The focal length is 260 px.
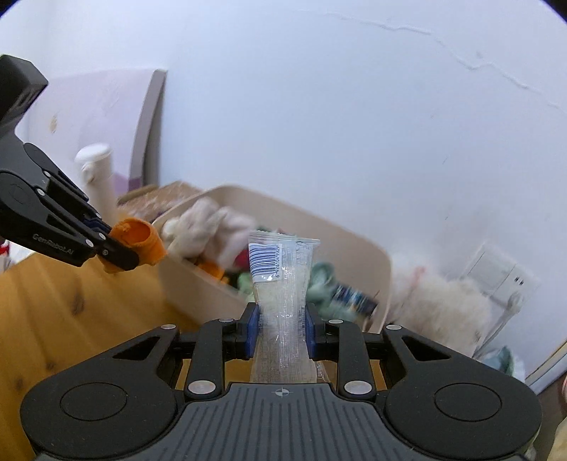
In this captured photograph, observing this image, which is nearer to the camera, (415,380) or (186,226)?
(415,380)

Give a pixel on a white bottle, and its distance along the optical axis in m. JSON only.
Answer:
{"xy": [97, 177], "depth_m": 0.317}

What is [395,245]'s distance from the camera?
0.43 m

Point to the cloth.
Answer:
(136, 237)

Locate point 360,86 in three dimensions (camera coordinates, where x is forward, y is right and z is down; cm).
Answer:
(35.1, 13.1, -25.1)

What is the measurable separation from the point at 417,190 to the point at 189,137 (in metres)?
0.51

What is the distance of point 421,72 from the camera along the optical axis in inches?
11.48

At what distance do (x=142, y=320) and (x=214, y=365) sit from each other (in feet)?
0.99

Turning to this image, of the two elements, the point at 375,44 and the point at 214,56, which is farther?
the point at 214,56

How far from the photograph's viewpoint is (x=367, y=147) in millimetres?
391

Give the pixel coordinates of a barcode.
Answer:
[263,259]

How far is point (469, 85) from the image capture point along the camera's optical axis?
0.851ft

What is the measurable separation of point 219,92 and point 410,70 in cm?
37.6

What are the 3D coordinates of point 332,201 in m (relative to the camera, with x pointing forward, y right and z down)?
(0.465, 0.098, -0.077)

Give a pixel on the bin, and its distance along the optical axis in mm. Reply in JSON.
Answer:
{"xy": [198, 284], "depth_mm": 260}

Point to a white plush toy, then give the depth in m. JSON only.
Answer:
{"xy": [439, 304], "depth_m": 0.299}

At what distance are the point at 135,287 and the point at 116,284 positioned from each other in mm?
34

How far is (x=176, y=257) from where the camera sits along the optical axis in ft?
0.86

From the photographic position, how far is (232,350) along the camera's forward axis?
89 millimetres

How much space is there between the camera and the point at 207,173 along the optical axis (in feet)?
1.92

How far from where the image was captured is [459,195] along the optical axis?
34.2 cm

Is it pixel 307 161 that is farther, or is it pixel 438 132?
pixel 307 161
